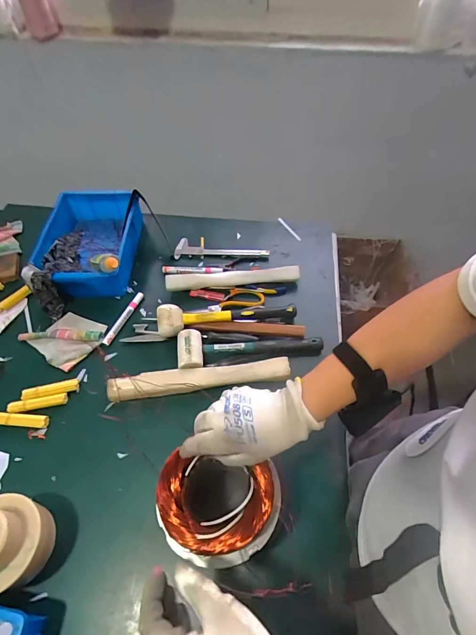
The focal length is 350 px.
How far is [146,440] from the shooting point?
1.993 feet

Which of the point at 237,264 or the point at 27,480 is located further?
the point at 237,264

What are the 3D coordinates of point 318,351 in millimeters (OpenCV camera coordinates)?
(162, 69, 702)

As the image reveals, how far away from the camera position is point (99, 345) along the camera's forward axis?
2.314ft

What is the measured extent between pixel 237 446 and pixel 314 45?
3.525 ft

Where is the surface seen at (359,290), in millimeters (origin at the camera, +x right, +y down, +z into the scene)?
(570, -125, 1633)

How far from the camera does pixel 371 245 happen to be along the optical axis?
1.401 metres

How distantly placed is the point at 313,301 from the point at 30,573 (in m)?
0.665

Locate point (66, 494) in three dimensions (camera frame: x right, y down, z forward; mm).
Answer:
(-276, 284, 560)

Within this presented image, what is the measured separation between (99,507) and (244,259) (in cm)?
58.2

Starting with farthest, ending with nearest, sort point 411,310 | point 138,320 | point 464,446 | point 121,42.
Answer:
point 121,42, point 138,320, point 411,310, point 464,446

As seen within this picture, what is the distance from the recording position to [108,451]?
0.598m

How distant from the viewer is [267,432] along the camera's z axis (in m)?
0.358

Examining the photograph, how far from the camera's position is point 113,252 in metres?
0.869

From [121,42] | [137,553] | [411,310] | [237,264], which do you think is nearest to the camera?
[411,310]

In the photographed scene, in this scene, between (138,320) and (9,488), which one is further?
(138,320)

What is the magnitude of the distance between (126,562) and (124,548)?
18mm

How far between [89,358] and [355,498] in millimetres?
537

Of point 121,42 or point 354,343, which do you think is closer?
point 354,343

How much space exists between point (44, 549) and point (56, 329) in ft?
1.276

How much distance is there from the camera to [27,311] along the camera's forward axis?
773 millimetres

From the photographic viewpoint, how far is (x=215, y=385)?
640 millimetres

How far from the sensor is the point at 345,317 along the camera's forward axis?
117.0cm
